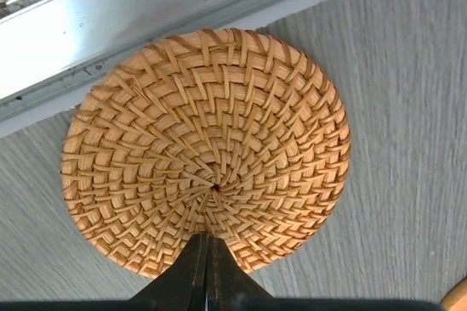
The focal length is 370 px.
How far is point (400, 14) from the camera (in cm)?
11.9
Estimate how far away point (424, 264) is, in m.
0.200
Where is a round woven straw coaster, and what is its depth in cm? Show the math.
Position in the image: (207, 140)
Endpoints: (62, 159), (350, 144)
Apparent size = √((350 - 62)² + (159 - 144)²) = 288 px
Real size ≈ 10.1 cm
Depth = focal length · real size / apparent size = 370 · 10.1 / 288 = 13.0 cm
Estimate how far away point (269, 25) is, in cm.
11.3
